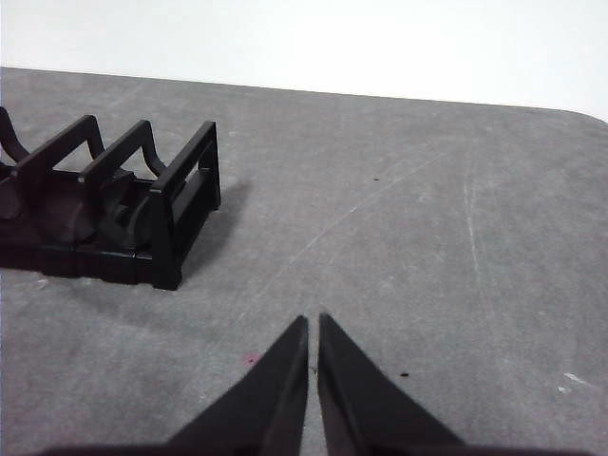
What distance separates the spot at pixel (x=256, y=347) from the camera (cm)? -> 26.0 cm
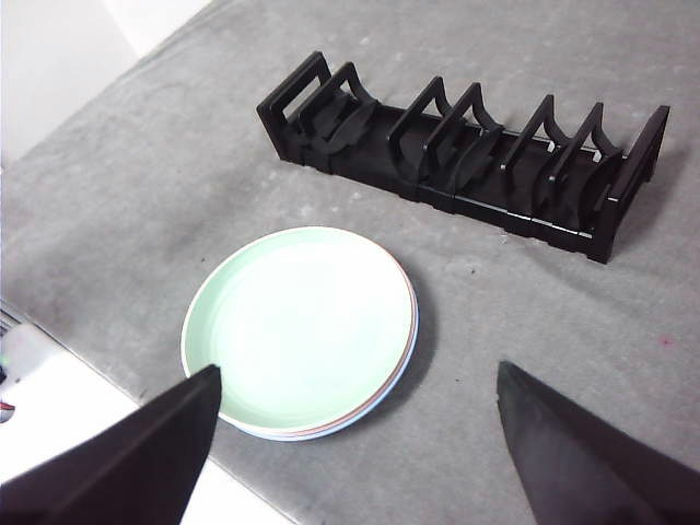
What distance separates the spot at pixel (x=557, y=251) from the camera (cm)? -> 44.8 cm
